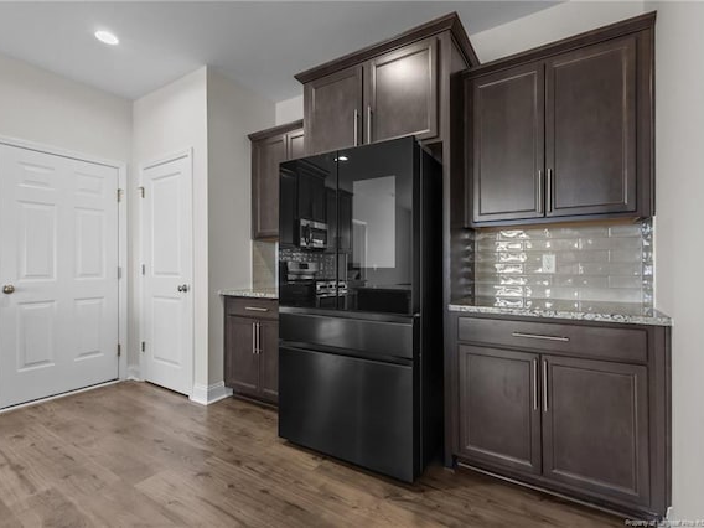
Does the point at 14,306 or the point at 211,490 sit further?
the point at 14,306

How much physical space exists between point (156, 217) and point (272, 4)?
2192 mm

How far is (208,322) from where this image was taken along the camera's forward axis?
3.14 m

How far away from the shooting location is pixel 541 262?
7.59 feet

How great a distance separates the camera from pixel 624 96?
1.80 metres

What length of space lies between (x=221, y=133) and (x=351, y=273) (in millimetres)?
2068

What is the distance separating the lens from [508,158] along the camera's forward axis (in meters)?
2.10

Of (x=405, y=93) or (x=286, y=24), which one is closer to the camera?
(x=405, y=93)

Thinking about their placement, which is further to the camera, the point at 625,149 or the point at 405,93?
the point at 405,93

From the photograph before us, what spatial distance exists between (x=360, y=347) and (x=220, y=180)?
210cm

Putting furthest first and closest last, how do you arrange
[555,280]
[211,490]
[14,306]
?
[14,306] → [555,280] → [211,490]

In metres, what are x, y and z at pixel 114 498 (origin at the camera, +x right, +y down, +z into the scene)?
(-1.19, 1.18, 1.84)

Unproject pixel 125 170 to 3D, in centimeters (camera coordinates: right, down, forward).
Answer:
(-230, -95, 375)

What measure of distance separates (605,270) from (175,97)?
3.76 m

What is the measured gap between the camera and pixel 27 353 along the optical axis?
3.11m

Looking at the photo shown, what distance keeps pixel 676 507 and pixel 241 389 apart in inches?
112

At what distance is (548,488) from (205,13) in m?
3.53

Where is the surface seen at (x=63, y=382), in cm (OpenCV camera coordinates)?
(-258, 106, 331)

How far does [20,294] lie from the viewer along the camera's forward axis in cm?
307

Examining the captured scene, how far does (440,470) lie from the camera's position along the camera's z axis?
6.70ft

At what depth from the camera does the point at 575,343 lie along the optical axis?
5.56 feet

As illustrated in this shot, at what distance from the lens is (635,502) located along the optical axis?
157 cm

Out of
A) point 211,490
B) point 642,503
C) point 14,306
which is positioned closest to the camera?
point 642,503
